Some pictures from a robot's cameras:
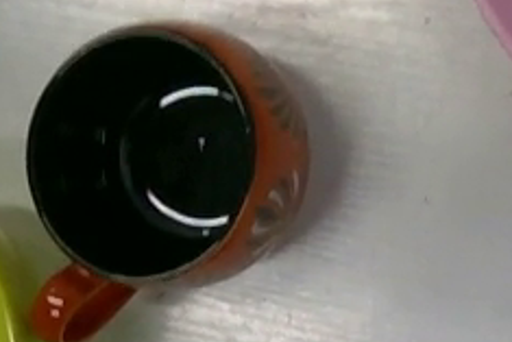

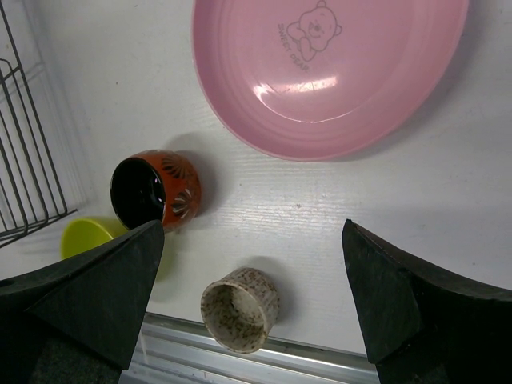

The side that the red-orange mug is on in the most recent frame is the left.
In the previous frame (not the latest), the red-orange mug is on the left.
